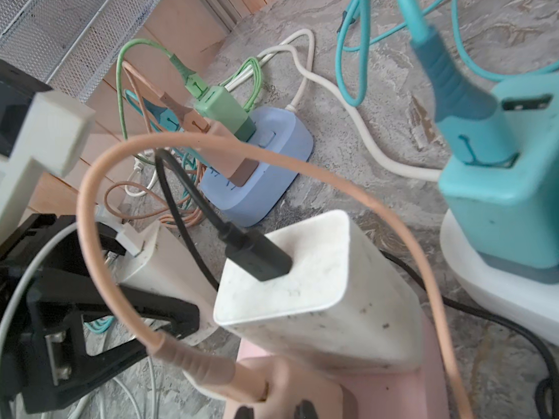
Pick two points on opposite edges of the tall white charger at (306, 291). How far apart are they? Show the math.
Physical size: about 7.1 cm
Edge pixels: (218, 291), (412, 291)
Size in the image = 412 - 218 = 194 px
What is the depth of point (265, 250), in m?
0.102
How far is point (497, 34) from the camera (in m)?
0.213
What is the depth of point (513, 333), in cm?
13.3
